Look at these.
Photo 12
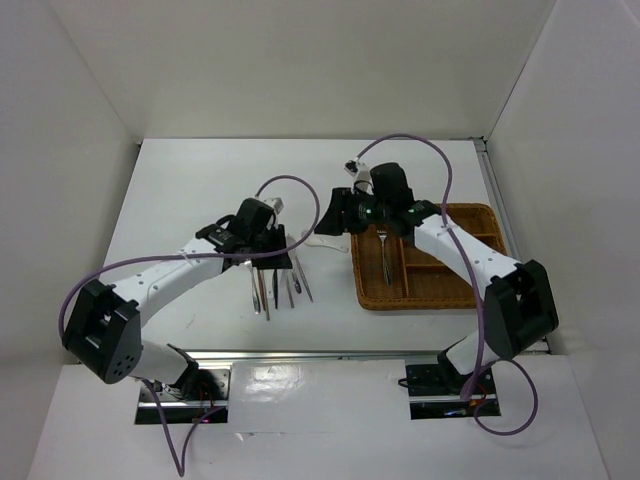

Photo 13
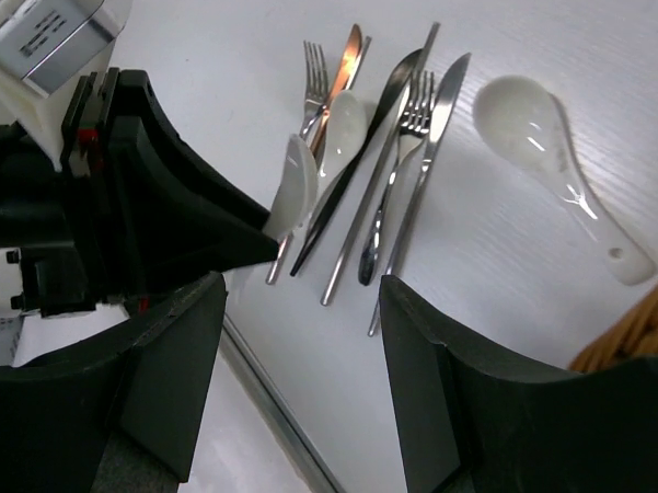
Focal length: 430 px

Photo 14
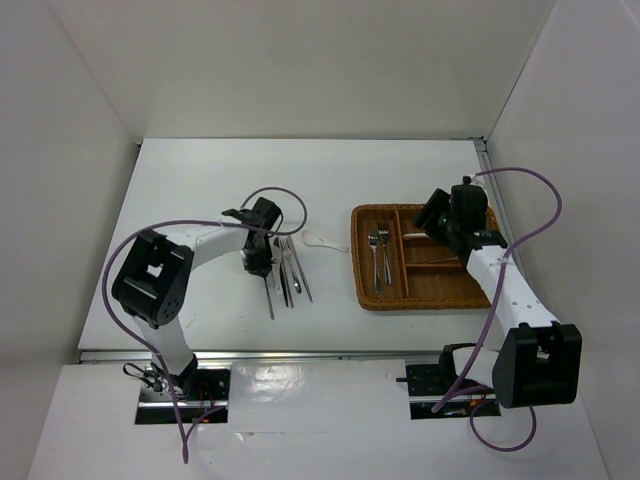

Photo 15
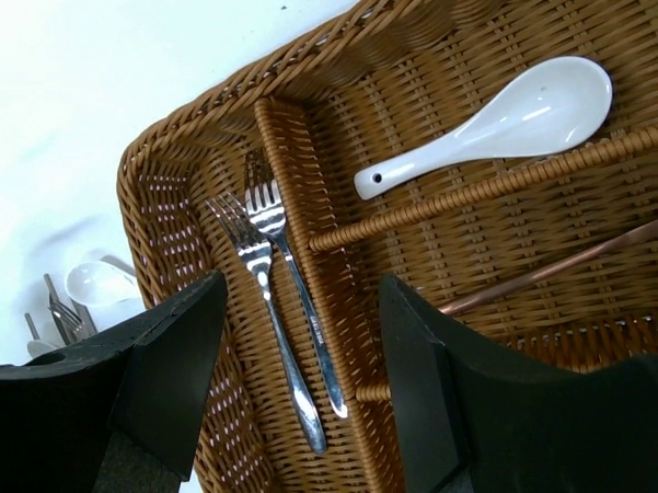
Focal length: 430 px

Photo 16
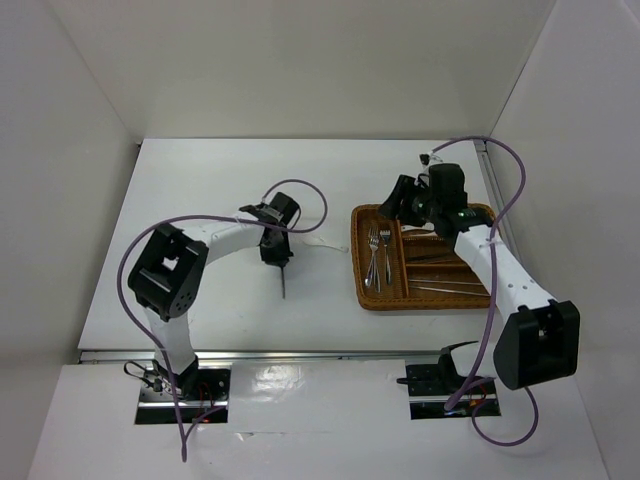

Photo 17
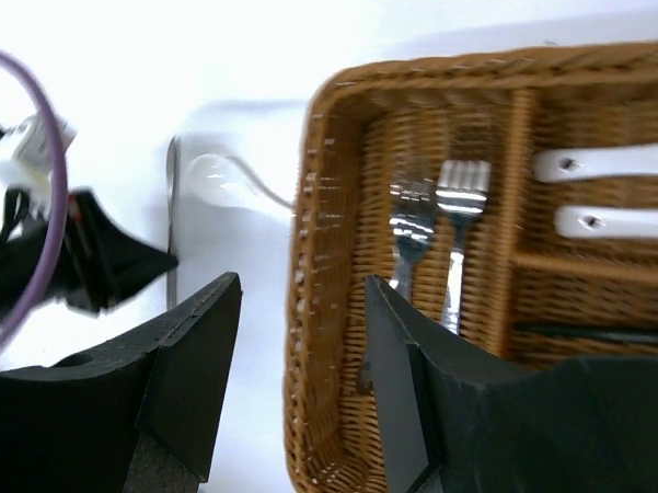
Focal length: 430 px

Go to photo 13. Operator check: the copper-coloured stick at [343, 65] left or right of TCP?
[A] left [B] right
B
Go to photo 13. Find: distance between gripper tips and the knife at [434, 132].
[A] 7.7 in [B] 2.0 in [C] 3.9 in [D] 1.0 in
A
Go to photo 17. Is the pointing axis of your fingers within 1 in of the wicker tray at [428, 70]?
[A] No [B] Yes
A
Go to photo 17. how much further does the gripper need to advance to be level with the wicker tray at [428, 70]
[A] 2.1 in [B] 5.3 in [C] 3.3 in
B
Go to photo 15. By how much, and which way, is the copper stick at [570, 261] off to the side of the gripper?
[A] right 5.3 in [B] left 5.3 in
A
